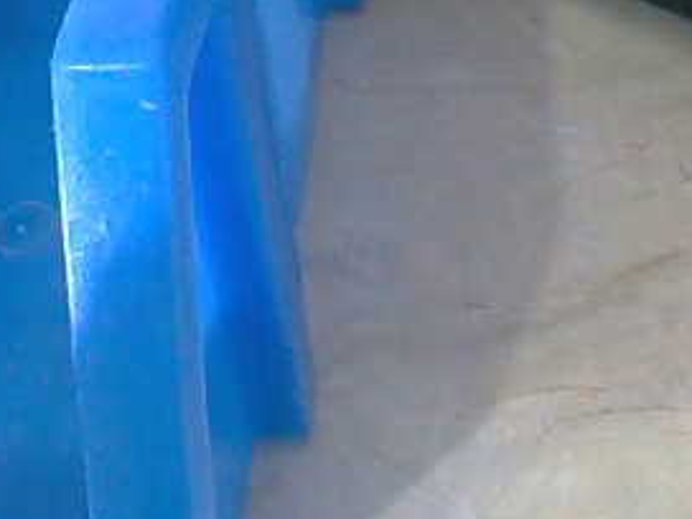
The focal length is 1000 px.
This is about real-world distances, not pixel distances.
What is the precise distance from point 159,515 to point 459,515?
0.08 m

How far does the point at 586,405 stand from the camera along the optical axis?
0.626 feet

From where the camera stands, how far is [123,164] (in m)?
0.10

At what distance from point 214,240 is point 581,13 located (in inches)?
6.21

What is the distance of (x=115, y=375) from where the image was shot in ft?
0.34

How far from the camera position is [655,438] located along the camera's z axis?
7.28 inches

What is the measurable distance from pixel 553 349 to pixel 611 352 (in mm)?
11

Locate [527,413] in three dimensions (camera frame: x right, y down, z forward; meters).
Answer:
(0.034, 0.029, 0.191)

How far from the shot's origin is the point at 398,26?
273 millimetres

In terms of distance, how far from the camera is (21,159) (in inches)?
9.76

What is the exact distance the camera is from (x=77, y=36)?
3.76 inches

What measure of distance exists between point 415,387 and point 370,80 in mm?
95

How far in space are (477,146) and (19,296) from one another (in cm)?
11.1

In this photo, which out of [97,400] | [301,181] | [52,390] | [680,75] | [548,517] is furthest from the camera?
[680,75]

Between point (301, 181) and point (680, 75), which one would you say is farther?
point (680, 75)

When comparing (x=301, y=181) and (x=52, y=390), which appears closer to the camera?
(x=52, y=390)

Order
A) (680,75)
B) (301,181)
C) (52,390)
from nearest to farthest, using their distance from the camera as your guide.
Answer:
(52,390) < (301,181) < (680,75)

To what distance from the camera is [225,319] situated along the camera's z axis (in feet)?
0.53

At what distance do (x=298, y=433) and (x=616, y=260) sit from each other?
7.7cm

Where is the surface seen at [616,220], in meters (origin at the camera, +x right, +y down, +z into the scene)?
(0.058, -0.008, 0.220)

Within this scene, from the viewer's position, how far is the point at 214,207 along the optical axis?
0.467ft

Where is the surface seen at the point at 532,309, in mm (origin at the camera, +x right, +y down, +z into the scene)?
(38, 10, 207)
